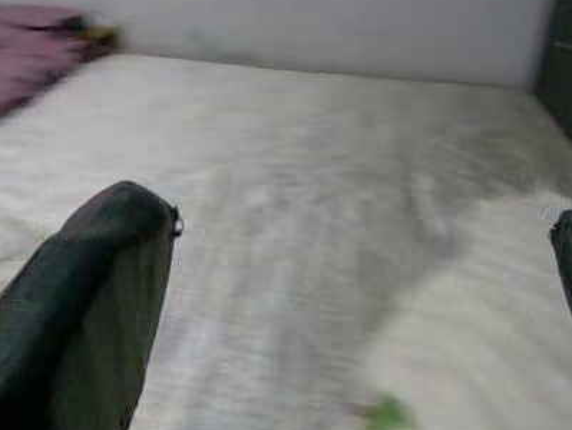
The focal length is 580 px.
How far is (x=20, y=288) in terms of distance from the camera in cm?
6.7

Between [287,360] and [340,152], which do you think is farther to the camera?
[340,152]

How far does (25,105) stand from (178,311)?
69.3 centimetres

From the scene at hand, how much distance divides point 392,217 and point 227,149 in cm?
32.8

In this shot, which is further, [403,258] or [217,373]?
[403,258]

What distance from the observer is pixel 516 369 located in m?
0.400

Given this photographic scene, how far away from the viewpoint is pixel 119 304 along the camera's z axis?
7.7 cm

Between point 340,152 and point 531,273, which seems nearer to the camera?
point 531,273

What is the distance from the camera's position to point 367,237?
2.660ft

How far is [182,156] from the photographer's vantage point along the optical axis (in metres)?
0.986

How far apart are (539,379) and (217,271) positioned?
0.428m

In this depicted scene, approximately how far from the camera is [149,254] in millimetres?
88

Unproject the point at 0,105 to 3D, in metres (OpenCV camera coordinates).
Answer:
(-0.525, -0.203, 1.098)

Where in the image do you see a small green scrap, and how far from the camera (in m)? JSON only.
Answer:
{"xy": [384, 416], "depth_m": 0.404}

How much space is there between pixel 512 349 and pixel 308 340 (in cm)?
26.5

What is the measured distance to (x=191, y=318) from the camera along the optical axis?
2.162 feet

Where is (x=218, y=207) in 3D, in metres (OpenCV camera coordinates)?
(-0.098, -0.012, 0.858)

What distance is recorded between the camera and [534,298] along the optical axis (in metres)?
0.461
